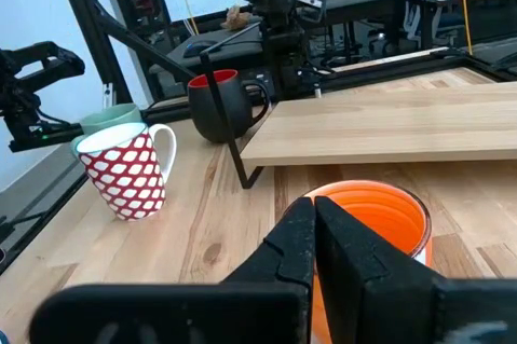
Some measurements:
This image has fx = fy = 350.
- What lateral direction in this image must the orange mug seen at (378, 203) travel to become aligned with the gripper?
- Left
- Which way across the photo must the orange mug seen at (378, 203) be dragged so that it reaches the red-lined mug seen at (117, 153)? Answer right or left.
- Left
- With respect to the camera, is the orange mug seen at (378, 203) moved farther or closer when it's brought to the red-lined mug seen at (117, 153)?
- Farther
